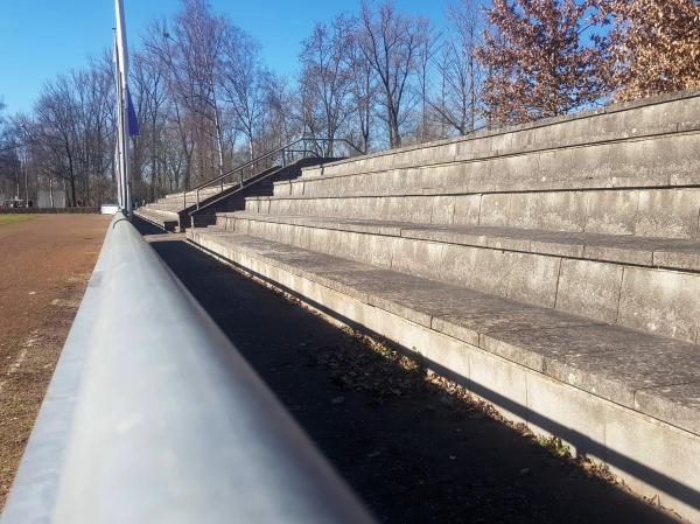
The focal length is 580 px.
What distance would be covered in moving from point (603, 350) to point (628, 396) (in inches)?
20.8

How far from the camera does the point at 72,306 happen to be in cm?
808

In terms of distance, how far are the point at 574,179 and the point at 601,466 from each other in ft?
10.3

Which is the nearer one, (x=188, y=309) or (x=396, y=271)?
(x=188, y=309)

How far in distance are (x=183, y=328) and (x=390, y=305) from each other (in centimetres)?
336

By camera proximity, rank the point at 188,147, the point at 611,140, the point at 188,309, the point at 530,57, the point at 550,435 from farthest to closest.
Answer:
the point at 188,147
the point at 530,57
the point at 611,140
the point at 550,435
the point at 188,309

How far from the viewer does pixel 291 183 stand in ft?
50.7

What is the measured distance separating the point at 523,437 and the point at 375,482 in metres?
0.89

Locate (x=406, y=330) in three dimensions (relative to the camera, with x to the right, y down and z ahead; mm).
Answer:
(423, 515, 4320)

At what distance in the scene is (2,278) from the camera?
11.0 m

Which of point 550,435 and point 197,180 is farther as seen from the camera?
point 197,180

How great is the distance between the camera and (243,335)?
579 centimetres

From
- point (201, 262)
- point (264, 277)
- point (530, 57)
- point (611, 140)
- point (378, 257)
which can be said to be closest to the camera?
point (611, 140)

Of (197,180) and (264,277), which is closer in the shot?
(264,277)

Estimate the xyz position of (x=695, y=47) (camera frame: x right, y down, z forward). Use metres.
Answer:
(4.83, -3.00, 8.06)

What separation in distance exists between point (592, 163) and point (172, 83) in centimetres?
4120

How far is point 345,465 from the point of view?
9.73ft

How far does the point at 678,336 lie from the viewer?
2953mm

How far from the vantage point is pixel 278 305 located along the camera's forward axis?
7.28 metres

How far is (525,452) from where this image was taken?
2963 millimetres

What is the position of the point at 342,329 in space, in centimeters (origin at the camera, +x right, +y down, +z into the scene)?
(-8, 67, 573)

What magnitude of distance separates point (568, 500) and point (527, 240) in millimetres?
1974

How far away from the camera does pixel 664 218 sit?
4.02 metres
